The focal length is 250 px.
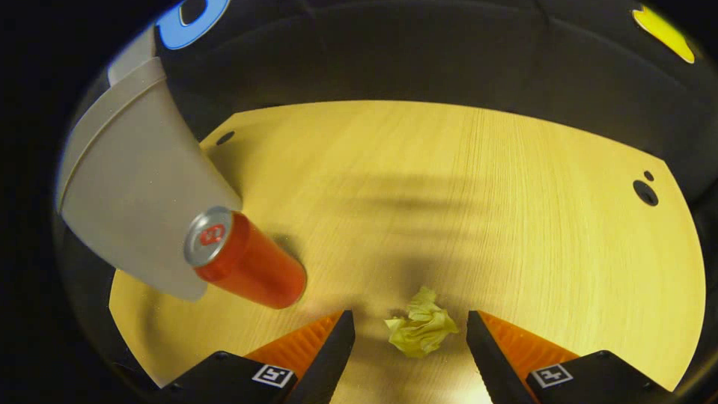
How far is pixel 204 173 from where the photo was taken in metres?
0.24

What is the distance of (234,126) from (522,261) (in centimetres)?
66.2

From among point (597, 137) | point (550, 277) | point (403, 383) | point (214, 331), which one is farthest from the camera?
point (597, 137)

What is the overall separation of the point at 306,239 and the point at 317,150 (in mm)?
170

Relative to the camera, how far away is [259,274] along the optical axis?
0.16m

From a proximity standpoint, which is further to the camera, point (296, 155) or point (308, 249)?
point (296, 155)

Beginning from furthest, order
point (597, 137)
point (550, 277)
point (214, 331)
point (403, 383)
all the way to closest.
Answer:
point (597, 137), point (214, 331), point (550, 277), point (403, 383)

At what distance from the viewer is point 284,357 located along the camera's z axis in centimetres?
8.6

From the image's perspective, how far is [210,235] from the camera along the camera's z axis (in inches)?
5.51

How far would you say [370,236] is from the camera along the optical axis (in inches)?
9.15

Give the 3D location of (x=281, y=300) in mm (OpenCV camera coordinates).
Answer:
(-71, 94, 184)

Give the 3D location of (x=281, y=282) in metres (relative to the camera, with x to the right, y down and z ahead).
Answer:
(-0.066, 0.071, 0.177)

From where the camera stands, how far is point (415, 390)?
0.13m

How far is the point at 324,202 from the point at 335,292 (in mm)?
119

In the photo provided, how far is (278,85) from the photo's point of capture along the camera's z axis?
0.46 meters

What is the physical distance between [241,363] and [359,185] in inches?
9.45

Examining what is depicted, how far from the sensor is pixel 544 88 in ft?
0.82

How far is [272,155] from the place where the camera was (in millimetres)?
376

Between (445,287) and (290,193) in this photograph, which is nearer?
(445,287)

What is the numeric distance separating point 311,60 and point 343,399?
54.5 centimetres

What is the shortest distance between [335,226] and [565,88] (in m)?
0.41

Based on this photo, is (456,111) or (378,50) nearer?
(378,50)

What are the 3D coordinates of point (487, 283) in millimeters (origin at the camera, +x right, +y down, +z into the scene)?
(109, 80, 172)
